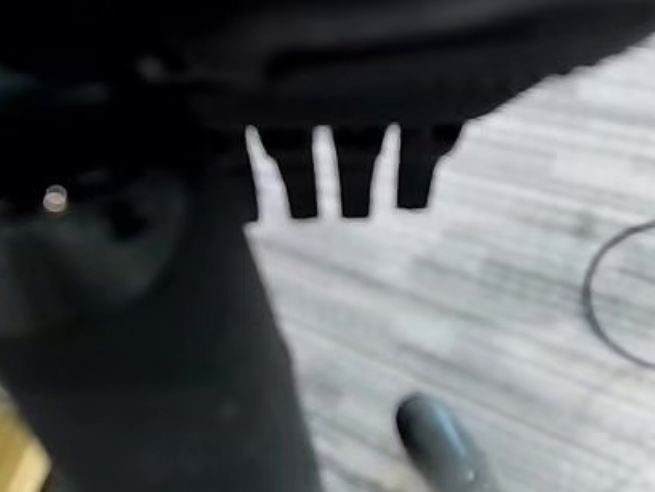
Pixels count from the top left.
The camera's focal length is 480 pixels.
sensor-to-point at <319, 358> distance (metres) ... 0.635
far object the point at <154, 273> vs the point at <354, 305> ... point at <354, 305>
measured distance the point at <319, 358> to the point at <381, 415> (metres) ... 0.106
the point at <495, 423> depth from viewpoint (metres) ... 0.539
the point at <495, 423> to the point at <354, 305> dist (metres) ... 0.214
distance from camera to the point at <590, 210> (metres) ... 0.552
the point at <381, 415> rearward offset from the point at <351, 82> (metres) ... 0.528
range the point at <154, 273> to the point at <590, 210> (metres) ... 0.588
